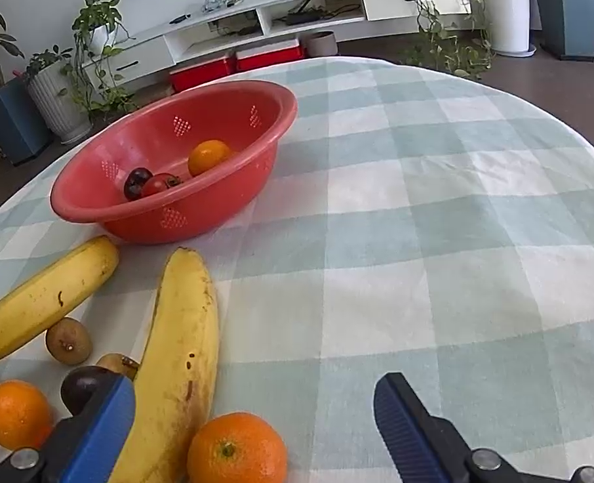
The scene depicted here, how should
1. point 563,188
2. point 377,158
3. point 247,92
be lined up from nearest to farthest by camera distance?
point 563,188, point 377,158, point 247,92

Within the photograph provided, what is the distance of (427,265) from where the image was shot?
207 millimetres

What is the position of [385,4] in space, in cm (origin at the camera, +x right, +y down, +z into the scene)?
(43.7, -110.8, 161.8)

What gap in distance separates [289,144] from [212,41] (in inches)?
79.99

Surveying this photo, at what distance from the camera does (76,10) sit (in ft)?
6.10

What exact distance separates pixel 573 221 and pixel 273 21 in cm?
210.2

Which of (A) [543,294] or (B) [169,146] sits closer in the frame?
(A) [543,294]

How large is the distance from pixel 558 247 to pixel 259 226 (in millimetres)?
189

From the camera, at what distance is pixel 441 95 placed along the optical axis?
36.5cm

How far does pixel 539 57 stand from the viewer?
5.482 feet

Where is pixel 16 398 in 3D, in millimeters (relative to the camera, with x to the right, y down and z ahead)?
(-141, 78, 155)

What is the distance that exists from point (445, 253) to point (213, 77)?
214.4cm

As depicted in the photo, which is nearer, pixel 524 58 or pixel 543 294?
pixel 543 294

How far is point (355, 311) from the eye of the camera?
0.20m

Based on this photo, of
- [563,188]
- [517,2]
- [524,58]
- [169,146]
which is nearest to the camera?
[563,188]

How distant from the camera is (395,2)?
1.60 meters

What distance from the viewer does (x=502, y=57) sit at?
170.4 centimetres

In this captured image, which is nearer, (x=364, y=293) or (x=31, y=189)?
(x=364, y=293)

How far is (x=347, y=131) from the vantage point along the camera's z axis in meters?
0.34

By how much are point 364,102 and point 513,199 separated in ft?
0.65

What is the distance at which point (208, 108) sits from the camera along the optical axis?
0.35 metres

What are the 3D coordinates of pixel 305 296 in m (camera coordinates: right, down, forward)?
(0.005, 0.029, 0.210)

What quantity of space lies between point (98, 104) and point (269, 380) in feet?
7.48
